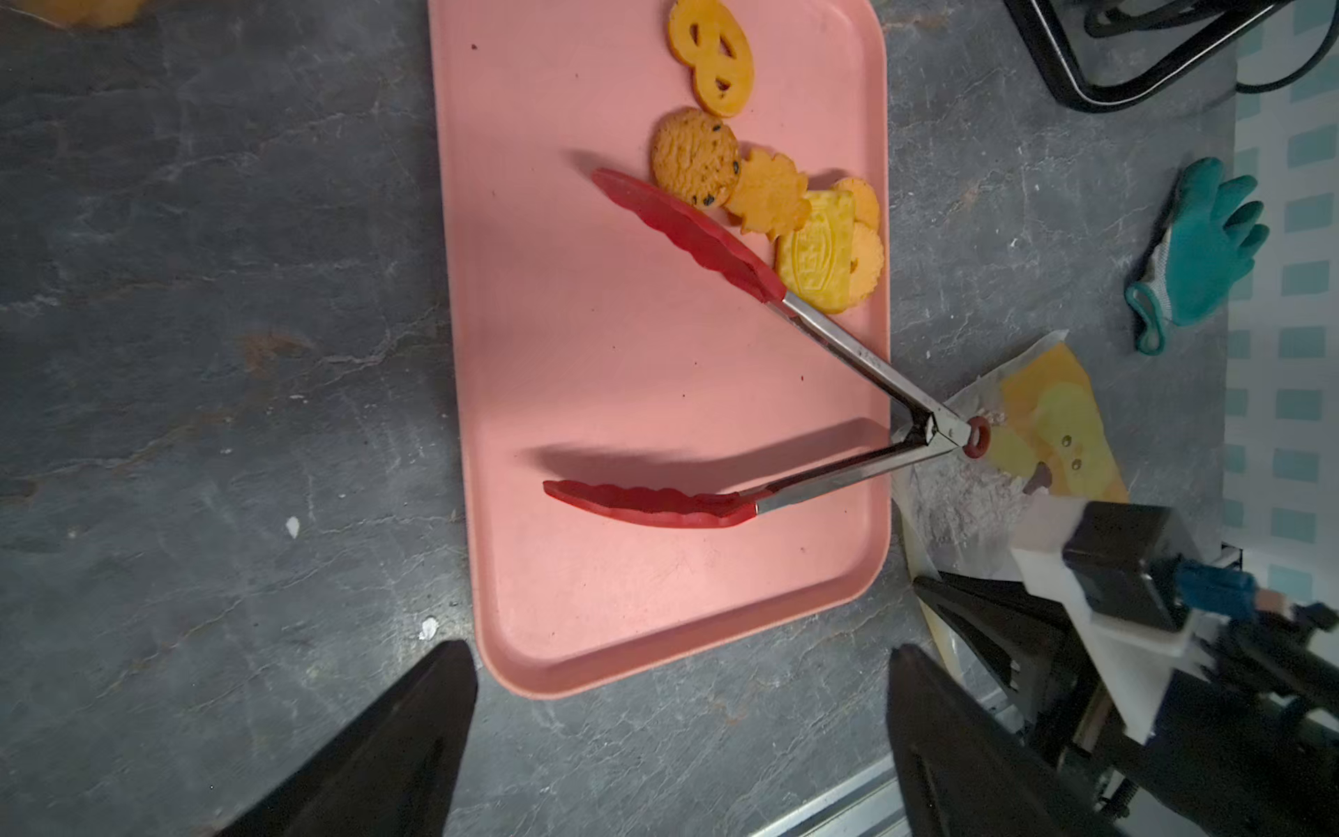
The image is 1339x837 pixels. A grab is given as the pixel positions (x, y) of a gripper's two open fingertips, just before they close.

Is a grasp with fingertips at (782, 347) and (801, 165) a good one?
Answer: Yes

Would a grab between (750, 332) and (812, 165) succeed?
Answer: Yes

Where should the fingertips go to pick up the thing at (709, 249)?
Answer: [[784, 384], [857, 300]]

